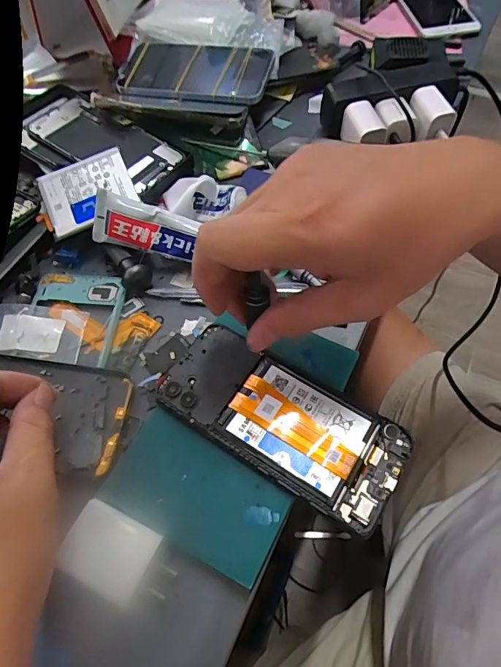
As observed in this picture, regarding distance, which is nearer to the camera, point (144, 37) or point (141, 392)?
point (141, 392)

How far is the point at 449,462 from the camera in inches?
19.25

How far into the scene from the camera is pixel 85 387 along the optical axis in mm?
310

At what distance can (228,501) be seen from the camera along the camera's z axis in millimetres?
264

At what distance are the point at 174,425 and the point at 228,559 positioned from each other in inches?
3.50

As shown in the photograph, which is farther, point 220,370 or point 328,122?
point 328,122

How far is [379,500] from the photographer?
25.4 centimetres

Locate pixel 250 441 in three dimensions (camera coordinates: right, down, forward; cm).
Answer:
(0.0, 6.8, 27.2)

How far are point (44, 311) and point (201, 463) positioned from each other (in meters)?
0.184

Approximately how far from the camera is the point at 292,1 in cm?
55.3

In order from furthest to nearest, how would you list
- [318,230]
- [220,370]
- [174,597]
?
1. [220,370]
2. [174,597]
3. [318,230]

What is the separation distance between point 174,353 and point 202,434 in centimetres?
7.4

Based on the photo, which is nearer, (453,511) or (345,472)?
(345,472)

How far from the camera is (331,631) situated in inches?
19.15

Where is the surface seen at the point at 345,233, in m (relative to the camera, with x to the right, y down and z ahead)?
(0.041, -0.043, 0.188)

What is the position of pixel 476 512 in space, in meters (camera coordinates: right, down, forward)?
(0.190, 0.151, 0.367)

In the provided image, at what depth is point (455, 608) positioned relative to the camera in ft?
1.004

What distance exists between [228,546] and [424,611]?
0.665 ft

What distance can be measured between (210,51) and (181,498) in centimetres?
47.8

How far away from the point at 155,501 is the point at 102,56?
0.533 m

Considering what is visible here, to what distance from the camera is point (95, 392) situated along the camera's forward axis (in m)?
0.309

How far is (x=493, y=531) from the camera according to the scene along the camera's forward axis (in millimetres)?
320

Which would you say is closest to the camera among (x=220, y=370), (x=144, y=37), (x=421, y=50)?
(x=220, y=370)
